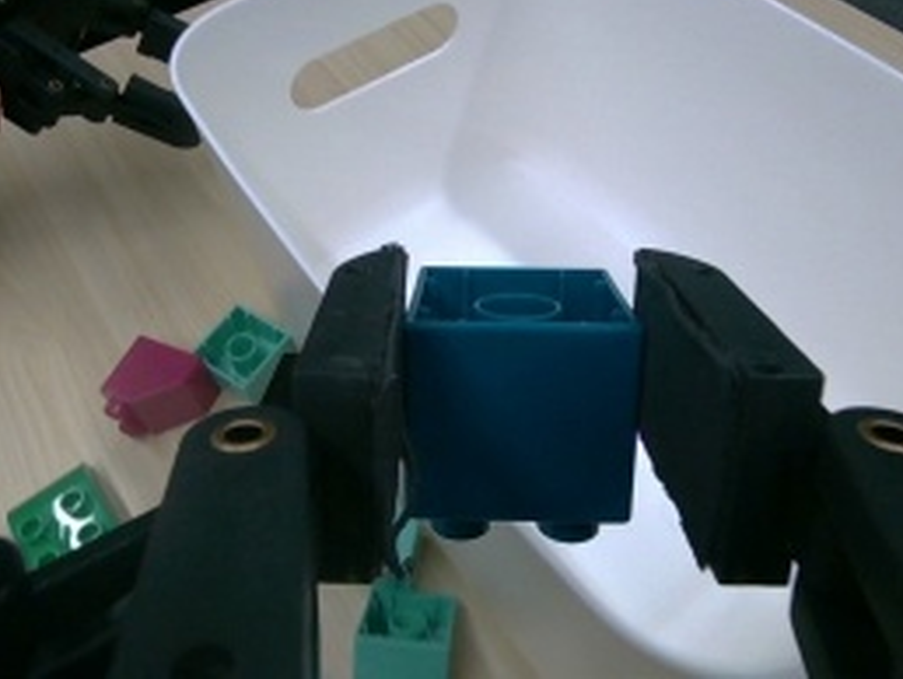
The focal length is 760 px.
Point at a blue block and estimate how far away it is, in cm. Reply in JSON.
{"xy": [519, 334], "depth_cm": 9.1}
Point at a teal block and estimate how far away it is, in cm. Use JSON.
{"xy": [64, 516], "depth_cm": 28.8}
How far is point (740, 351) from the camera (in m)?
0.074
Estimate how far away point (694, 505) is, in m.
0.080
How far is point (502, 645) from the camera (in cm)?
27.4
